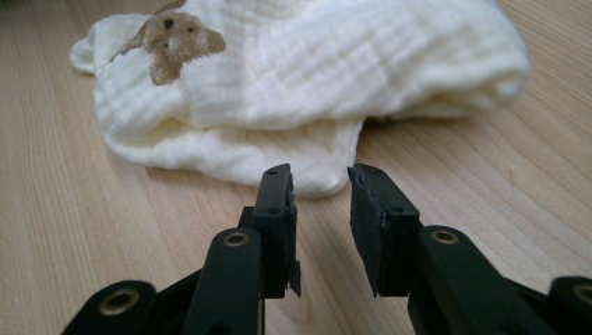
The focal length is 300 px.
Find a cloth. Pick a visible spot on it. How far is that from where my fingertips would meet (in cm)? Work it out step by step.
Where the fingertips would meet: pixel (319, 185), depth ~ 11.2 cm
Cloth: pixel (243, 84), depth ~ 13.3 cm
Ahead = object depth - fingertip depth = 13.3 - 11.2 = 2.1 cm
Right of the fingertips ~ -3.2 cm
Down from the fingertips ~ -4.3 cm
Total distance = sqrt(ahead**2 + right**2 + down**2) = sqrt(2.1**2 + (-3.2)**2 + (-4.3)**2) = 5.8 cm
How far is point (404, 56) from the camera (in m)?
0.12
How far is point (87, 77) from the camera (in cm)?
18.8
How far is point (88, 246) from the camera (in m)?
0.14
